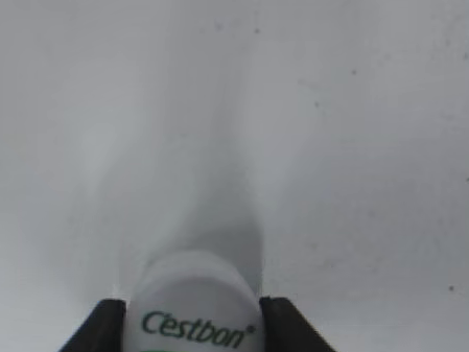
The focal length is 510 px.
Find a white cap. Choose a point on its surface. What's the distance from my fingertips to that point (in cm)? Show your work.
Where the fingertips would meet: at (194, 339), depth ≈ 12.1 cm
White cap: at (194, 343), depth ≈ 10.4 cm
Ahead = object depth − fingertip depth = 10.4 − 12.1 = -1.7 cm
Right of the fingertips ≈ 0.0 cm
Down from the fingertips ≈ -0.3 cm
Straight-line distance = √(ahead² + right² + down²) = √((-1.7)² + 0.0² + (-0.3)²) = 1.7 cm
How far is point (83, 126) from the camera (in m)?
0.108
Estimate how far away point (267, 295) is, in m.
0.120
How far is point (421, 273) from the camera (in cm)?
11.9
